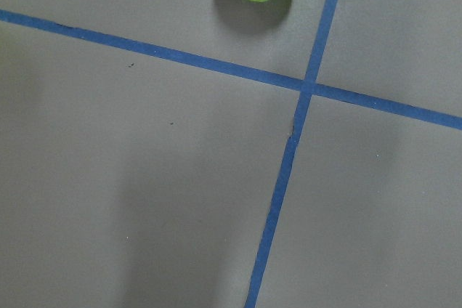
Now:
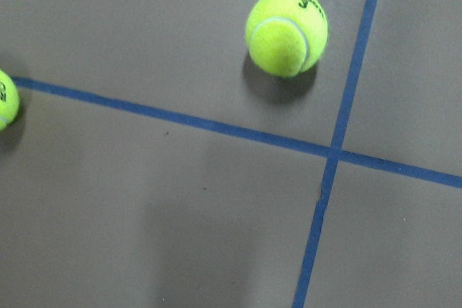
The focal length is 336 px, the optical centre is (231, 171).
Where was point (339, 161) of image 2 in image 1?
[313, 95]
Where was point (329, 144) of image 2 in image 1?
[303, 77]
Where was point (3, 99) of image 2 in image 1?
out of view
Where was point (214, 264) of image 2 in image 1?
[181, 203]
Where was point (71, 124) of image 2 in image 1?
[29, 55]
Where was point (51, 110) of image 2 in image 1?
[7, 39]
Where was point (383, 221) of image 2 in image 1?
[356, 157]
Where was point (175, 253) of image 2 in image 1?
[141, 191]
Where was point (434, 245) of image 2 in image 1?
[407, 182]
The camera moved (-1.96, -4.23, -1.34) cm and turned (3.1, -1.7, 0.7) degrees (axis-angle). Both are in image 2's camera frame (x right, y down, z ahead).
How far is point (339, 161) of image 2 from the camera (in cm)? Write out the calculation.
Same point in image 1: (313, 95)
Lens distortion: small
Without the rotation = (313, 95) rotated by (-3.1, 1.7, -0.7) degrees = (322, 112)
Parallax in y = 112 - 161 = -49 px
Pixels from centre = 112 - 171 = -59 px
Depth = (focal length · move down - pixels from centre · move ahead) / parallax = (336 · (-4.23) - (-59) · (-1.34)) / (-49) = (-1421.28 - 79.06) / (-49) = -1500.34 / (-49) = 30.6 cm
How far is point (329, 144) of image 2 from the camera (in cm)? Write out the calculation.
Same point in image 1: (303, 77)
Lens distortion: small
Without the rotation = (303, 77) rotated by (-3.1, 1.7, -0.7) degrees = (311, 95)
Parallax in y = 95 - 144 = -49 px
Pixels from centre = 95 - 171 = -76 px
Depth = (focal length · move down - pixels from centre · move ahead) / parallax = (336 · (-4.23) - (-76) · (-1.34)) / (-49) = (-1421.28 - 101.84) / (-49) = -1523.12 / (-49) = 31.1 cm
